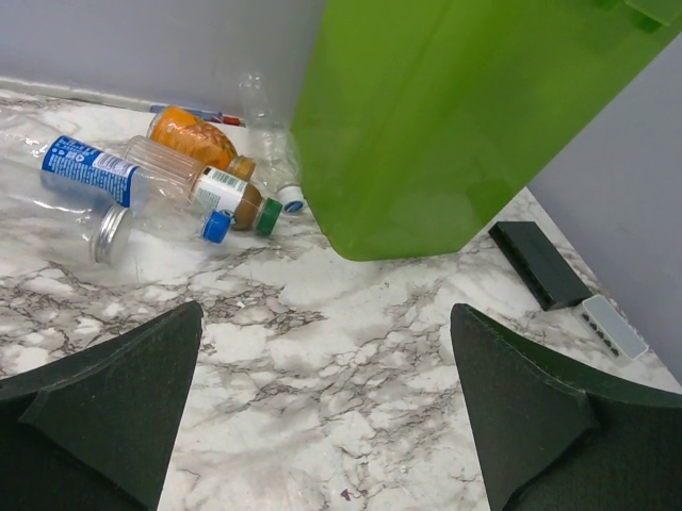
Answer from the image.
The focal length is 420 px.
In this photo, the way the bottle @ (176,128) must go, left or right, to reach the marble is right.
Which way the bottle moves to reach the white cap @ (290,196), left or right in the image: right.
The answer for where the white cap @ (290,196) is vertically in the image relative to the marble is up.
